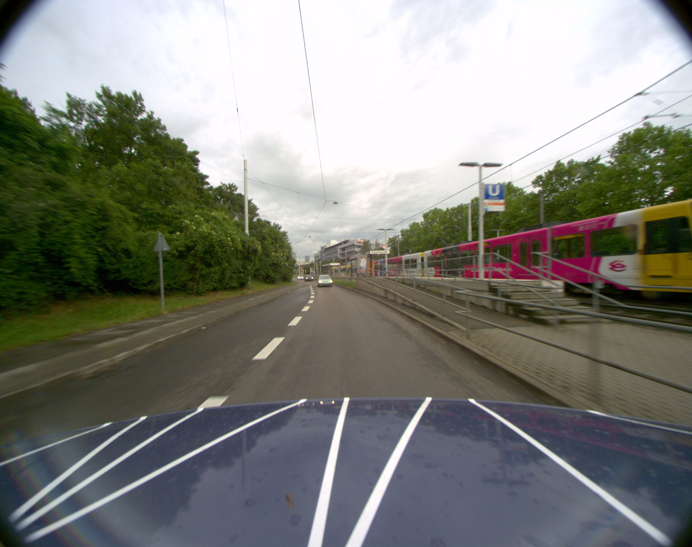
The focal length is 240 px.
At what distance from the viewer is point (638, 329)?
6.30 m

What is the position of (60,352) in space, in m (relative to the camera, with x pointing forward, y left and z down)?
(5.42, 6.41, 1.70)

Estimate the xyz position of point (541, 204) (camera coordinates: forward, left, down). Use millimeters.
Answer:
(36747, -29396, -10766)

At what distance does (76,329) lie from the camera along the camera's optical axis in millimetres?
6955

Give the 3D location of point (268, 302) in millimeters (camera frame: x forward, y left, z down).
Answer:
(15557, 5054, 1684)

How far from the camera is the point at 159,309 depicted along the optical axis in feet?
32.2

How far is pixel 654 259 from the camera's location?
8.49m

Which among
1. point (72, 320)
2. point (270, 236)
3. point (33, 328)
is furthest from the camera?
point (270, 236)

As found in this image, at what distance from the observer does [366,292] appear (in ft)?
58.9

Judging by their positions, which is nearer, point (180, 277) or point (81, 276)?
point (81, 276)

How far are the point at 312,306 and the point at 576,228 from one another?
12856 millimetres

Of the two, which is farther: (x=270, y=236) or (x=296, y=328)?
(x=270, y=236)

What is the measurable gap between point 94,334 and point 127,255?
3.88 metres

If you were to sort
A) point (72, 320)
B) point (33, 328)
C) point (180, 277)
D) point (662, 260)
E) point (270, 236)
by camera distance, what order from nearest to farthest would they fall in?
1. point (33, 328)
2. point (72, 320)
3. point (662, 260)
4. point (180, 277)
5. point (270, 236)

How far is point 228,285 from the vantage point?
17.8 m

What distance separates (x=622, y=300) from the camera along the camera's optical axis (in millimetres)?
9801

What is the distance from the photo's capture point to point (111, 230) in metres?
7.63

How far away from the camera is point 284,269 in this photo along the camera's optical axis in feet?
97.1

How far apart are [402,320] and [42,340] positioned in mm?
9450

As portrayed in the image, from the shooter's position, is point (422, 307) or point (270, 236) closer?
point (422, 307)

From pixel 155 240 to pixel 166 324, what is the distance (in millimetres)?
4916

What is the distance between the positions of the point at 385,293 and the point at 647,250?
9.75 meters

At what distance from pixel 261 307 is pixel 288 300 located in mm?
3324
